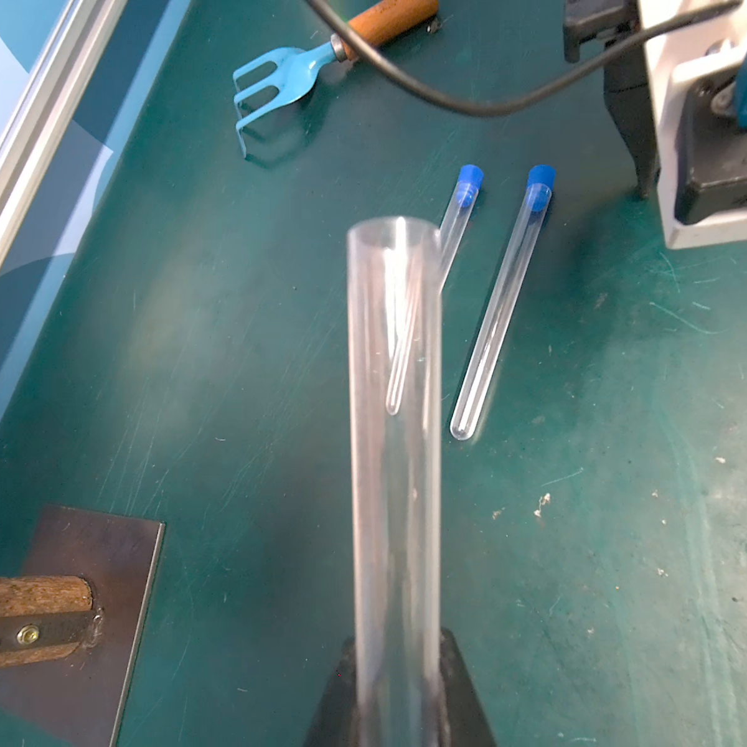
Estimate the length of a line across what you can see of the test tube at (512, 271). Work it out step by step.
Physical span ≈ 15.9 cm
Edge pixels: (459, 439), (546, 165)
Span in pixels = √((546 − 459)² + (439 − 165)²) = 287 px
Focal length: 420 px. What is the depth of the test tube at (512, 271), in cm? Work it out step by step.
Depth = focal length × physical span / span in pixels = 420 × 15.9 / 287 = 23.3 cm
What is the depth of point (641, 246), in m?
0.227
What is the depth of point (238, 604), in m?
0.258
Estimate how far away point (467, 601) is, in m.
0.212
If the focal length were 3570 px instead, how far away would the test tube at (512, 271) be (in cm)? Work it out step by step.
Depth = focal length × physical span / span in pixels = 3570 × 15.9 / 287 = 197.8 cm
